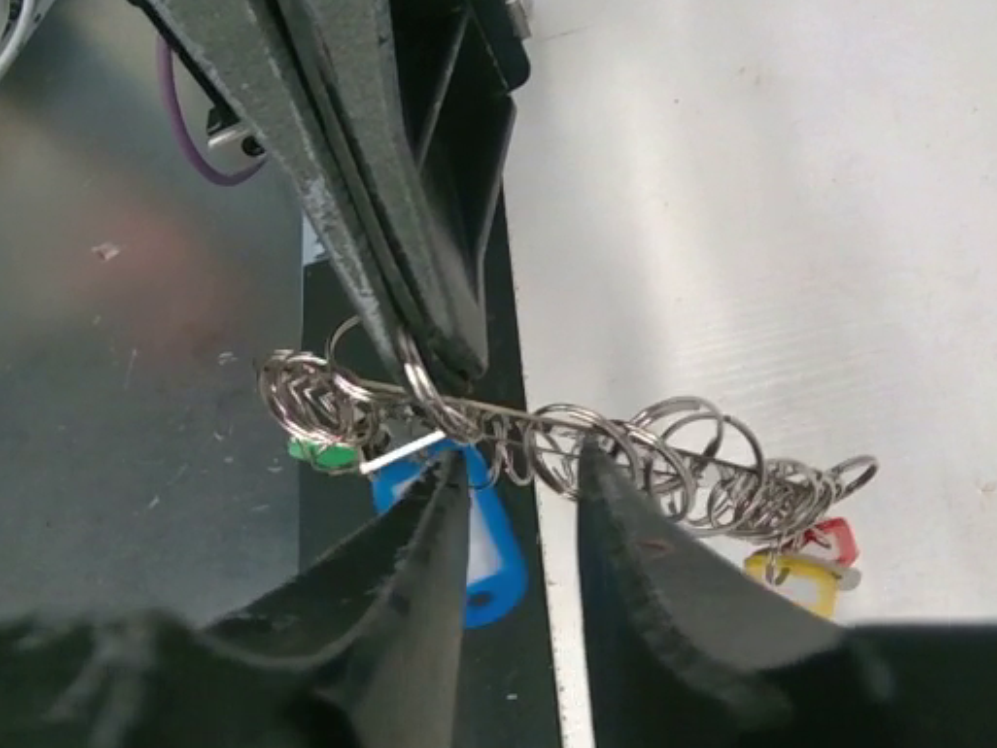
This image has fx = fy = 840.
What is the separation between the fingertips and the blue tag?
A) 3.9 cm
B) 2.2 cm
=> B
